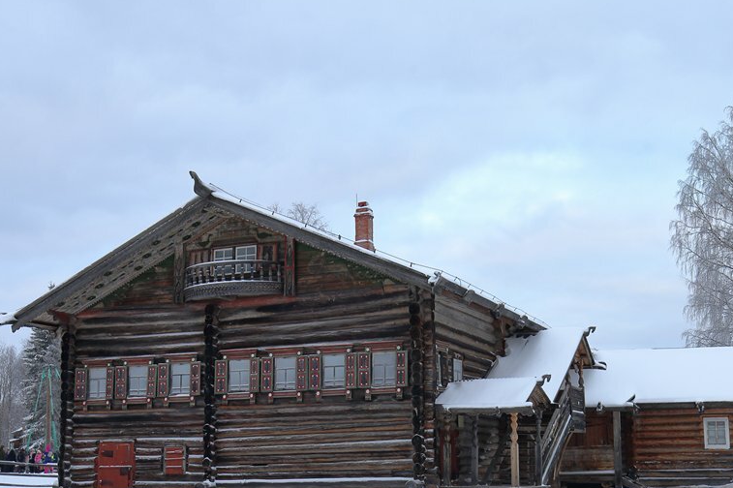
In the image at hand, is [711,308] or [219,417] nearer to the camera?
[219,417]

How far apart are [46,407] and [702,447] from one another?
132 ft

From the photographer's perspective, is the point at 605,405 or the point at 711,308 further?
the point at 711,308

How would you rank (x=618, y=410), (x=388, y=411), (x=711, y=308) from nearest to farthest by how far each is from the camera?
(x=388, y=411)
(x=618, y=410)
(x=711, y=308)

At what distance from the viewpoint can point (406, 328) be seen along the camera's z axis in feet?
84.4

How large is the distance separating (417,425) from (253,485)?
5.03 meters

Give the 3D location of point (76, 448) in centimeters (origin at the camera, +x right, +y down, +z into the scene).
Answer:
(-843, 596, 2923)

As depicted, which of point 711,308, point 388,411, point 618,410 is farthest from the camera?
point 711,308

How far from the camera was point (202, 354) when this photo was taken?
91.8 feet

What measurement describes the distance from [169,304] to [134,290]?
133 centimetres

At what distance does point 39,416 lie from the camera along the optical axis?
65.6 m

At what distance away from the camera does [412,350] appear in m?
25.5

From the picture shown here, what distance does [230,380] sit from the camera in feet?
90.8

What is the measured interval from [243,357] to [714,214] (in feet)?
74.6

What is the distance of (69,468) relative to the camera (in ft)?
95.9

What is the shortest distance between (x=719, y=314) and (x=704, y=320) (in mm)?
679

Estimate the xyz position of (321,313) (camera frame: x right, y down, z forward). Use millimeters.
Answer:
(-1187, 1848, 26787)

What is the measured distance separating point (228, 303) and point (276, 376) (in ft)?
8.06

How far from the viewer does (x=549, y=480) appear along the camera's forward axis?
27096 mm

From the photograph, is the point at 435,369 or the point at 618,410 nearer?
the point at 435,369

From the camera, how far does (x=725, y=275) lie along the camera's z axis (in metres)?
40.6

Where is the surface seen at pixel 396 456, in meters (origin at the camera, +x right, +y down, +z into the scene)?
(0.77, 5.44, 25.56)

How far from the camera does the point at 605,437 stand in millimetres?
31549
